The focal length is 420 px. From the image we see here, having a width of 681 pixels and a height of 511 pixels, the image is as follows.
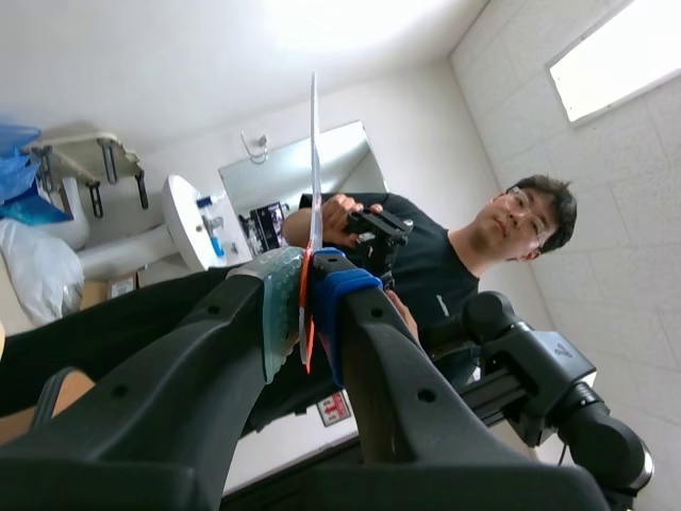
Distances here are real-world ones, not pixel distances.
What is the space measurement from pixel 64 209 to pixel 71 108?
523mm

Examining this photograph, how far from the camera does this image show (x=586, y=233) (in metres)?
2.001

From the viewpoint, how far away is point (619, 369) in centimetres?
215.0

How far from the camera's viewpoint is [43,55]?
4.247ft

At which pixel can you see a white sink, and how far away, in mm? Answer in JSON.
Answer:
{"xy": [186, 218], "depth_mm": 2058}

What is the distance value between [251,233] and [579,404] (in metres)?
2.410

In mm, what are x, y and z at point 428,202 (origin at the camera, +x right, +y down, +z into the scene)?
(492, -304, 2525)

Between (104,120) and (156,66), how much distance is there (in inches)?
16.60

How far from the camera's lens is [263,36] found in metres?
1.643

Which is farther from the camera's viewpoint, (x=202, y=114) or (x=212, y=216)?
(x=212, y=216)

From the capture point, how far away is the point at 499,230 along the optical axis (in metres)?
1.031

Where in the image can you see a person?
(426, 266)

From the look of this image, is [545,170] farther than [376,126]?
No

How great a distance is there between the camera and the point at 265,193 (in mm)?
2880

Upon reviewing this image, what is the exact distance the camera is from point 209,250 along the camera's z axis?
7.295ft

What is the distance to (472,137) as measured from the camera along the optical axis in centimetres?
255.2

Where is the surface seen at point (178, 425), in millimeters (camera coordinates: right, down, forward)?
(-28, 28, 68)

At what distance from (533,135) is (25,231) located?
2.420m

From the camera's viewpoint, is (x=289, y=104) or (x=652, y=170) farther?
(x=289, y=104)
